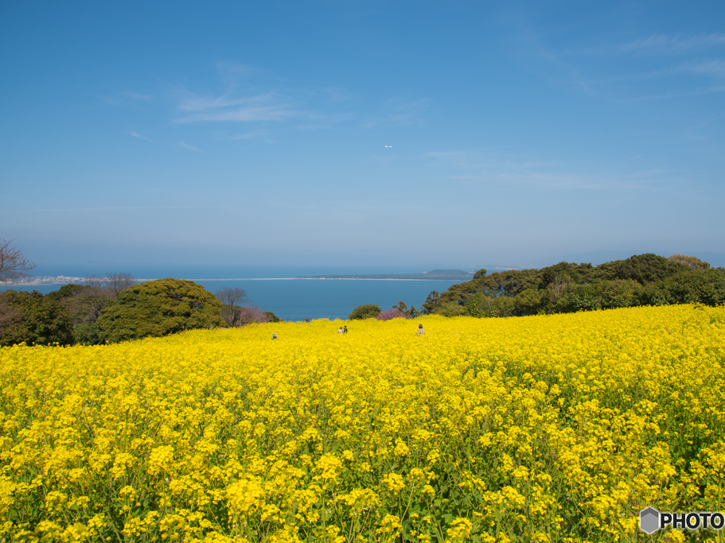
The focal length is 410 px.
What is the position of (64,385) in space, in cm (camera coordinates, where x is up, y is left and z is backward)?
(-218, 564, -782)

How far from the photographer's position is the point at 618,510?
354 centimetres

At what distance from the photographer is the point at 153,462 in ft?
12.5

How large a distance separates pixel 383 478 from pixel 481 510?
3.22 feet

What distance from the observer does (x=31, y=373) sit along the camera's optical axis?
893 centimetres

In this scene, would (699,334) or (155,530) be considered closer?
(155,530)

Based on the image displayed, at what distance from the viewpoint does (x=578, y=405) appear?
5.43 meters

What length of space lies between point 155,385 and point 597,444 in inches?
261

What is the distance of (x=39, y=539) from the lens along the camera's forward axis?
367 cm

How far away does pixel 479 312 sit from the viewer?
37811 mm

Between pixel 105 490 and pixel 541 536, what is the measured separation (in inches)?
169

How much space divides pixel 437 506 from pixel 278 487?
175 cm

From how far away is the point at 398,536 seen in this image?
3.99 m

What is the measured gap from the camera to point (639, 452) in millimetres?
4742

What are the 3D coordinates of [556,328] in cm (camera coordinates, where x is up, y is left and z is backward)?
(-232, -780, -1607)

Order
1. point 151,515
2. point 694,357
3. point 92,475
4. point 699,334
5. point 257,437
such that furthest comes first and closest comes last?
1. point 699,334
2. point 694,357
3. point 257,437
4. point 92,475
5. point 151,515

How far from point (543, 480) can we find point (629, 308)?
2537 centimetres

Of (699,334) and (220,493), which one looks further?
(699,334)

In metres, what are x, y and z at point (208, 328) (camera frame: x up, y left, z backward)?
(-4.80, 12.72, -33.96)

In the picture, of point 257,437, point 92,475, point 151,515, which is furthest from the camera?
point 257,437

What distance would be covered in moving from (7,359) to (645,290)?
35.3 meters

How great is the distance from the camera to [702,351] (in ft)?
28.7

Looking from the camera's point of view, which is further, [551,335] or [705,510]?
[551,335]
